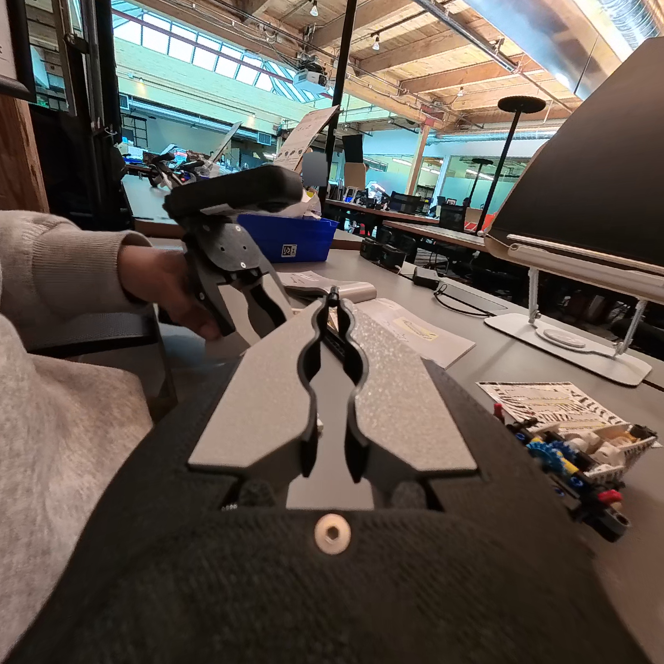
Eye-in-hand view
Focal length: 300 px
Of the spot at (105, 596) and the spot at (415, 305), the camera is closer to the spot at (105, 596).
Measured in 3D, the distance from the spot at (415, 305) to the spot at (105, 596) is 58.1 centimetres.
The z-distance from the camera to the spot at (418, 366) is 9.1 centimetres.
